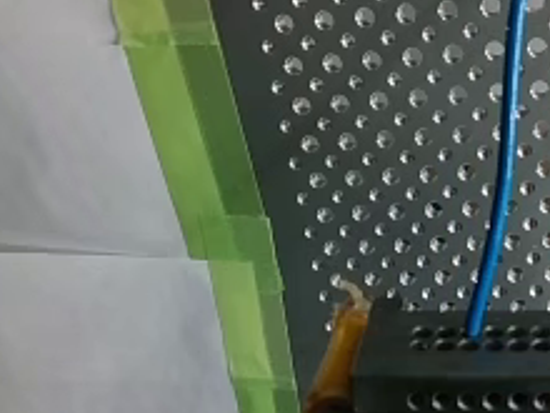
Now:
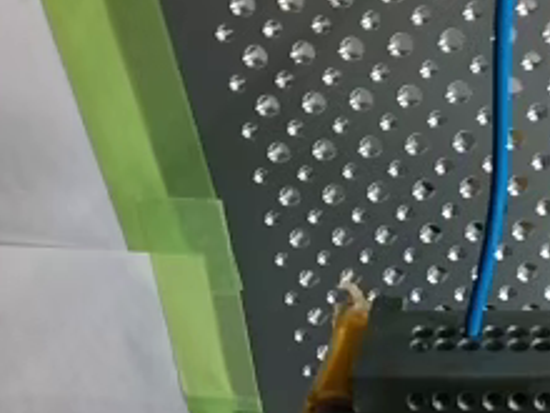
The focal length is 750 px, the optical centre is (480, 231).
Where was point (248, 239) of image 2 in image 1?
[290, 248]
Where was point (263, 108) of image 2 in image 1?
[306, 146]
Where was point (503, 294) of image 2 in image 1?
[496, 292]
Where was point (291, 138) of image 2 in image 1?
[328, 169]
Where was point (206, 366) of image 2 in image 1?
[250, 353]
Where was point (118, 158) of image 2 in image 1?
[185, 184]
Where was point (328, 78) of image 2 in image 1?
[359, 122]
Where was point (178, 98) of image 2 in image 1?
[237, 137]
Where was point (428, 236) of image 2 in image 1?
[436, 246]
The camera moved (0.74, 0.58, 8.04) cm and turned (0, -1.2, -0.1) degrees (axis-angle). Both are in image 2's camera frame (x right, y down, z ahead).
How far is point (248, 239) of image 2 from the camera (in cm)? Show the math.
Match in image 1: (290, 248)
Lens distortion: small
Without the rotation = (290, 248) rotated by (0, 1.2, 0.1) degrees = (307, 248)
Shift in x = 307 - 248 = 59 px
Pixels from centre = 307 - 480 = -173 px
Depth = (focal length * move right - pixels from centre * move ahead) / shift = (750 * 0.74 - (-173) * 8.04) / 59 = (555 - (-1390.92)) / 59 = 1945.92 / 59 = 33.0 cm
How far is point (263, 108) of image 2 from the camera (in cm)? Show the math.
Match in image 1: (306, 146)
Lens distortion: small
Without the rotation = (306, 146) rotated by (0, 1.2, 0.1) degrees = (323, 146)
Shift in x = 323 - 263 = 60 px
Pixels from centre = 323 - 480 = -157 px
Depth = (focal length * move right - pixels from centre * move ahead) / shift = (750 * 0.74 - (-157) * 8.04) / 60 = (555 - (-1262.28)) / 60 = 1817.28 / 60 = 30.3 cm
